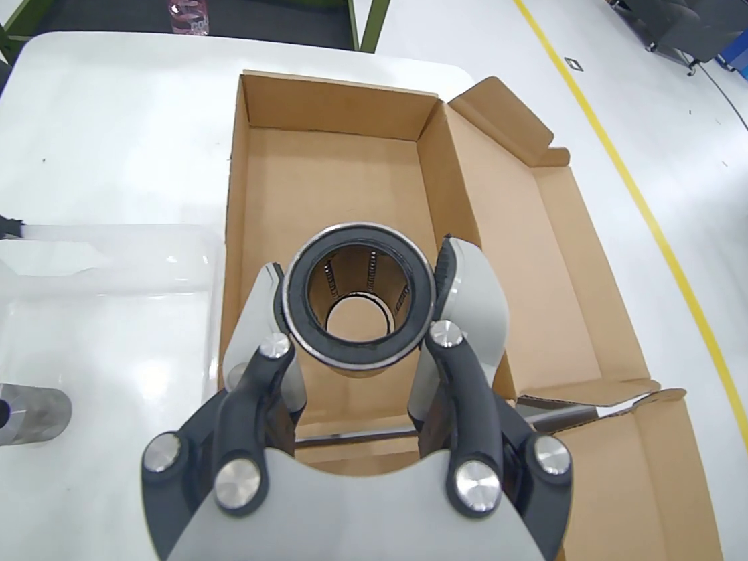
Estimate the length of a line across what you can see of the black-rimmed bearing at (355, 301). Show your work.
Actual span ≈ 5.1 cm
Opposite edges: (318, 361), (400, 232)
Span in the image = √((400 - 318)² + (361 - 232)²) = 153 px
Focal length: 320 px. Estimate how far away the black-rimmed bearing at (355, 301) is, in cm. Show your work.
Distance = focal length × actual span / span in the image = 320 × 5.1 / 153 = 10.7 cm
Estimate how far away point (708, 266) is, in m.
1.536
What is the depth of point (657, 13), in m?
2.426
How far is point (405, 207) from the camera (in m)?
0.367
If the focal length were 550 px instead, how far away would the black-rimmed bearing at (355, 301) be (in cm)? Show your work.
Distance = focal length × actual span / span in the image = 550 × 5.1 / 153 = 18.3 cm
